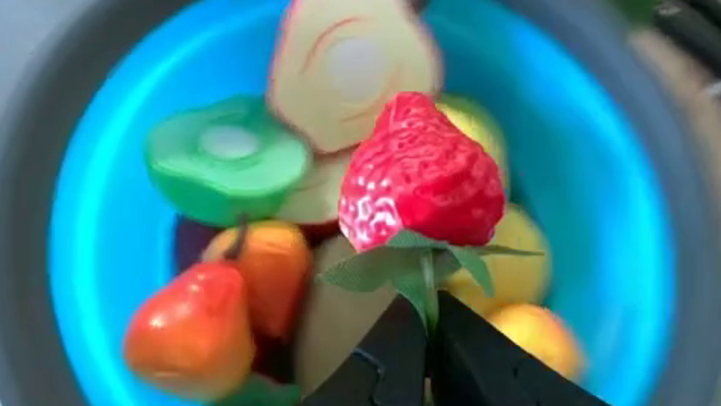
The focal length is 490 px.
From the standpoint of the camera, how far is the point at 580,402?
0.194 ft

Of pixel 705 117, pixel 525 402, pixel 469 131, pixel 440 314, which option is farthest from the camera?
pixel 705 117

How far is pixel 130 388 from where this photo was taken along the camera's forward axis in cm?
11.8

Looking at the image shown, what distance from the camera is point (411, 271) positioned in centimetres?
9.7

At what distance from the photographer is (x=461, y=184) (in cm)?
9.8

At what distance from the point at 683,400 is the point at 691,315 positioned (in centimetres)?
2.6

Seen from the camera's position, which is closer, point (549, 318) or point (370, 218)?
point (370, 218)

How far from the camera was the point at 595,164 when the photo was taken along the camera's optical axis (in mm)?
172

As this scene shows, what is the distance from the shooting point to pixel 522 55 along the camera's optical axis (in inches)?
6.92

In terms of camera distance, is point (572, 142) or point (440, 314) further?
point (572, 142)

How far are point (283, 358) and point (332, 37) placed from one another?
9.8cm

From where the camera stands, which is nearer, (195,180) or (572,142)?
(195,180)

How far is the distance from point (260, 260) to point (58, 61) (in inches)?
2.75

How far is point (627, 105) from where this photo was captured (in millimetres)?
162

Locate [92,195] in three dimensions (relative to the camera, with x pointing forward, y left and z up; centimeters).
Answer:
(13.4, 7.2, 0.2)

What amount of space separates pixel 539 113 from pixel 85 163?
0.148 meters

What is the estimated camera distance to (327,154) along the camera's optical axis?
17.0cm

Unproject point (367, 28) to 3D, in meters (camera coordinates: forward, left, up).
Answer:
(0.158, -0.002, 0.055)

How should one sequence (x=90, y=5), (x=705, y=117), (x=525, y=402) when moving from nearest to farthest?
(x=525, y=402) → (x=90, y=5) → (x=705, y=117)

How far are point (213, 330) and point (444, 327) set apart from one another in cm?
6.3

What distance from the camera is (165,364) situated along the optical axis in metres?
0.115

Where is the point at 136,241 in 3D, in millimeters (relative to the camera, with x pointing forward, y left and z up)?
(142, 64, -11)

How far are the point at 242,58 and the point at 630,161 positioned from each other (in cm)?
13.3
